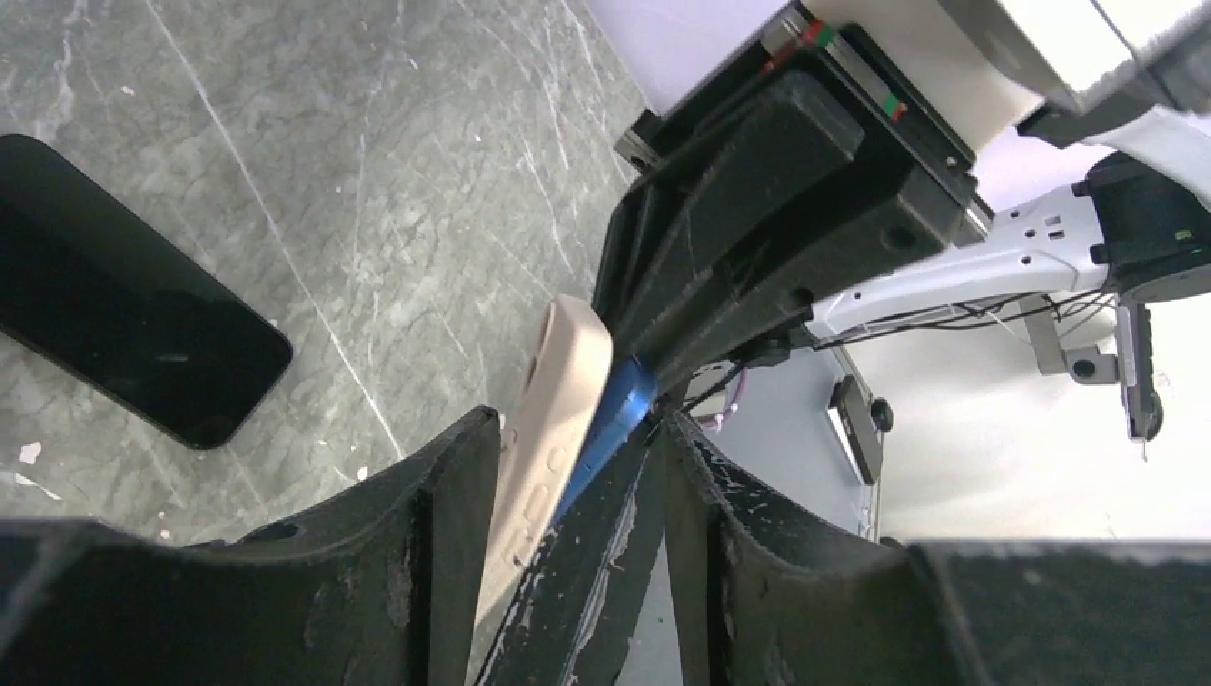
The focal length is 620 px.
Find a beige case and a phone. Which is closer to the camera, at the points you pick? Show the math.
Beige case: at (544, 432), depth: about 16.5 cm
Phone: at (114, 307), depth: about 27.2 cm
Compare the depths: 16.5 < 27.2
Answer: beige case
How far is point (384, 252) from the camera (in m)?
0.389
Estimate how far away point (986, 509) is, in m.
1.395
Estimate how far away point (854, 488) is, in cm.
88.4
